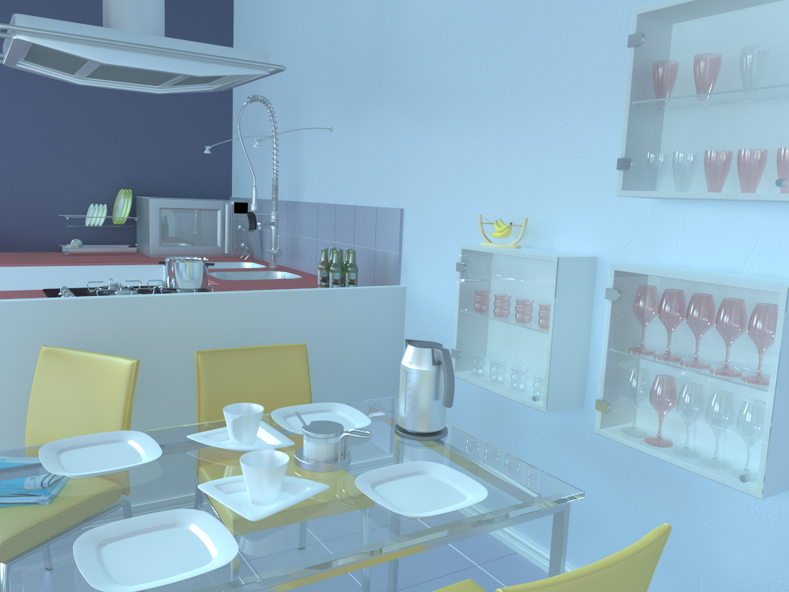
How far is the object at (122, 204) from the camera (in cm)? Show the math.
Endpoints: (122, 189), (121, 224)
Physical size ≈ 21.1 cm
Size in pixels = √((122 − 121)² + (224 − 189)²) = 35 px
Focal length ≈ 680 px
Depth = focal length × physical size ÷ size in pixels = 680 × 21.1 ÷ 35 = 409.9 cm
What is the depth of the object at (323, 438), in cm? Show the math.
Endpoints: (302, 431), (343, 431)
Physical size ≈ 8.9 cm
Size in pixels = 343 − 302 = 41 px
Depth = focal length × physical size ÷ size in pixels = 680 × 8.9 ÷ 41 = 147.6 cm
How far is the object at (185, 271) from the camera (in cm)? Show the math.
Endpoints: (164, 264), (212, 264)
Physical size ≈ 18.0 cm
Size in pixels = 212 − 164 = 48 px
Depth = focal length × physical size ÷ size in pixels = 680 × 18.0 ÷ 48 = 255.0 cm
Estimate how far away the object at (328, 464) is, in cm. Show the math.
Endpoints: (294, 462), (371, 435)
Physical size ≈ 17.5 cm
Size in pixels = √((371 − 294)² + (462 − 435)²) = 82 px
Depth = focal length × physical size ÷ size in pixels = 680 × 17.5 ÷ 82 = 145.1 cm
